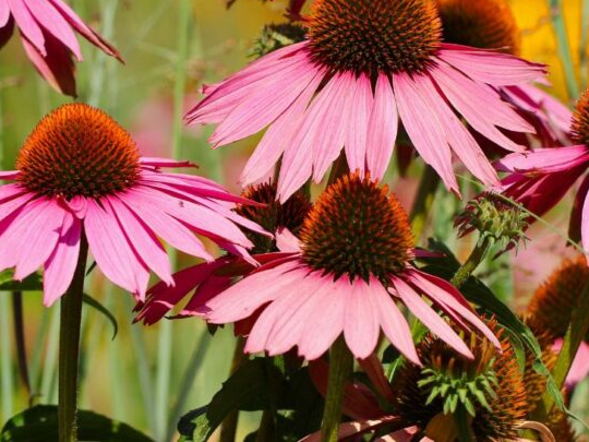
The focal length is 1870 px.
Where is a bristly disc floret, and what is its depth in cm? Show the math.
Pixel: (373, 20)
Edge pixels: (309, 21), (439, 19)
Apparent size = sqrt((439 - 309)^2 + (21 - 19)^2) = 130 px
Actual size: about 3.5 cm
Depth = focal length * actual size / apparent size = 1870 * 3.5 / 130 = 50.3 cm
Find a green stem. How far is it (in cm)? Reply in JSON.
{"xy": [584, 310], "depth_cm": 50.9}
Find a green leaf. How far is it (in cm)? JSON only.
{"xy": [31, 287], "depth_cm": 54.4}
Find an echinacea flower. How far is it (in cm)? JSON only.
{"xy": [81, 204], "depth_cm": 47.2}
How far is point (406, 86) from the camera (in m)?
0.495
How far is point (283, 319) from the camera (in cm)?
43.9
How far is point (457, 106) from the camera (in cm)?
49.3
